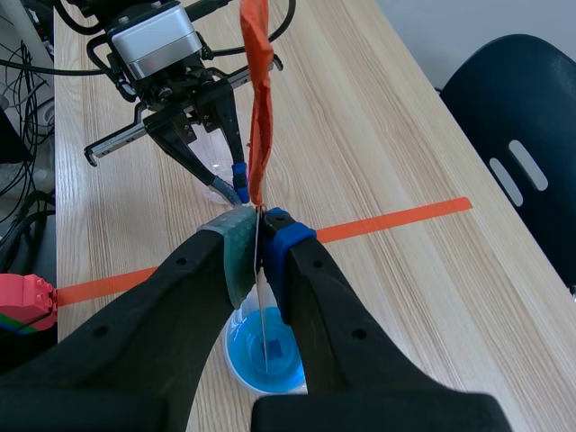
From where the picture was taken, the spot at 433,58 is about 95.9 centimeters away.
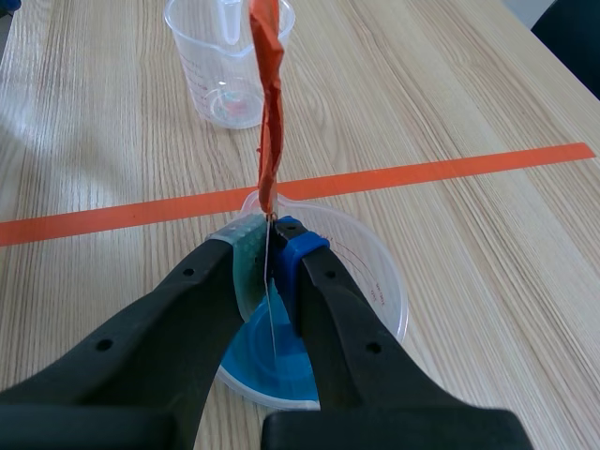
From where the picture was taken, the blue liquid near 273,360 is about 21.3 centimeters away.
